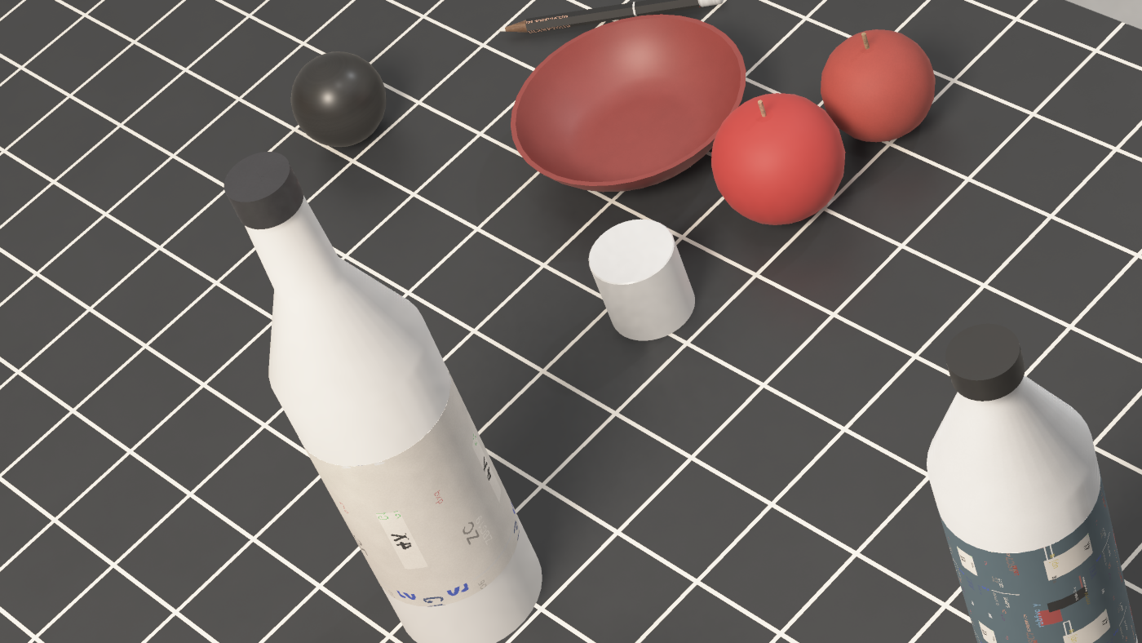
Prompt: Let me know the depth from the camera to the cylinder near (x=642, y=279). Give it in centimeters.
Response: 141 centimetres

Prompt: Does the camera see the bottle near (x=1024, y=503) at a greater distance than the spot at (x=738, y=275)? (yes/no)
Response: no

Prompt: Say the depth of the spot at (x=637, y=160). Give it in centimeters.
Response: 153 centimetres

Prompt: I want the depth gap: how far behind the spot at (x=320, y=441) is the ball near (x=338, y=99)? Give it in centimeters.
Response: 35 centimetres

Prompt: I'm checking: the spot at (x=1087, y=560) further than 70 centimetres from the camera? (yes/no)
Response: yes

